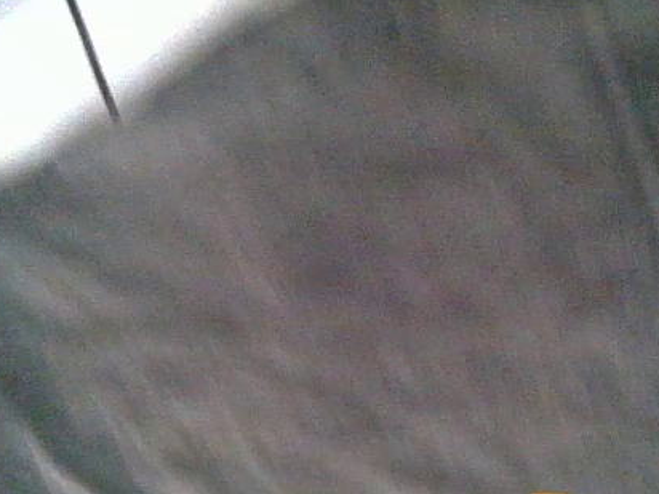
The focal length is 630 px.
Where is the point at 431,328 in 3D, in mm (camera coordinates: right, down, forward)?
(29, 23, 177)

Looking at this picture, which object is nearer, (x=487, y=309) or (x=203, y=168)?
(x=487, y=309)

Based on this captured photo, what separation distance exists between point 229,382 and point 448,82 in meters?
0.119

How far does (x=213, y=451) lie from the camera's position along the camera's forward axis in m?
0.220

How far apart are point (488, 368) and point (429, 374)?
18 millimetres

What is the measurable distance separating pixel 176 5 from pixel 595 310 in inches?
6.06

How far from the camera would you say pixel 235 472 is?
216 millimetres

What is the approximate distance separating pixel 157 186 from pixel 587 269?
13.9 centimetres

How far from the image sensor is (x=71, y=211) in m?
0.237

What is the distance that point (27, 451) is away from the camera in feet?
0.881

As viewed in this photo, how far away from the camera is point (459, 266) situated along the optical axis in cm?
17.2

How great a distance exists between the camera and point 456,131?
6.60 inches

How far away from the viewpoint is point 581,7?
0.150 metres

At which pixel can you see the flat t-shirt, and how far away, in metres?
(389, 275), 0.182 metres

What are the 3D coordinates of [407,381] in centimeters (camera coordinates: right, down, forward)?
(2.3, 4.0, 18.3)

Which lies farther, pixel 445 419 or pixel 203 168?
pixel 203 168

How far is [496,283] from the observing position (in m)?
0.167

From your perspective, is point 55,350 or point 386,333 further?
point 55,350
